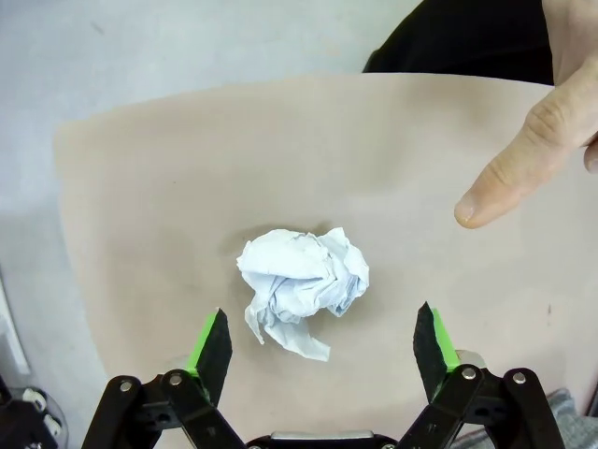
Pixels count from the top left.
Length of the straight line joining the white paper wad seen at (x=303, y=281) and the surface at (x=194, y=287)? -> About 66 millimetres
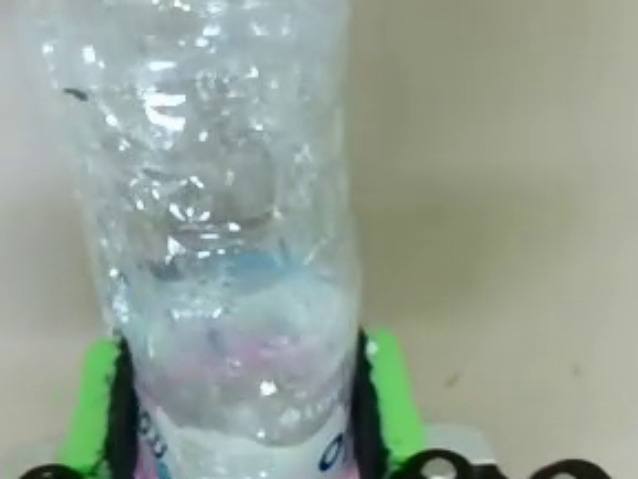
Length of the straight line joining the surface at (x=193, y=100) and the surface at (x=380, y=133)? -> About 63 millimetres
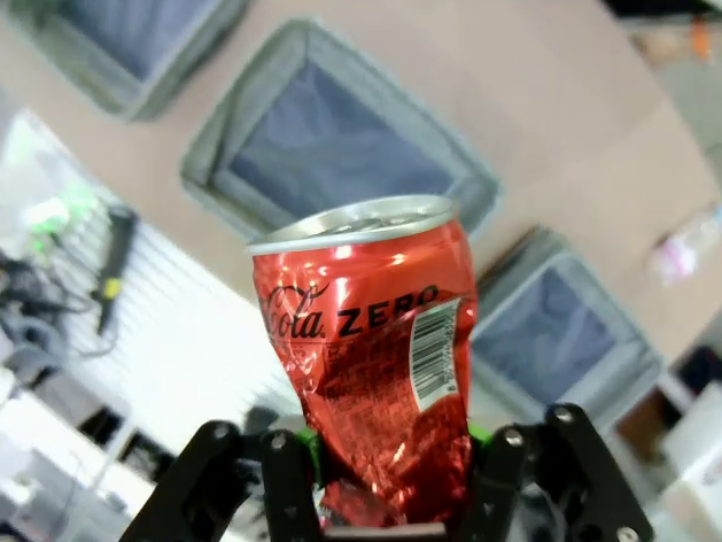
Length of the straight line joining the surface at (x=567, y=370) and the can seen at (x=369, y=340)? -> About 573 millimetres
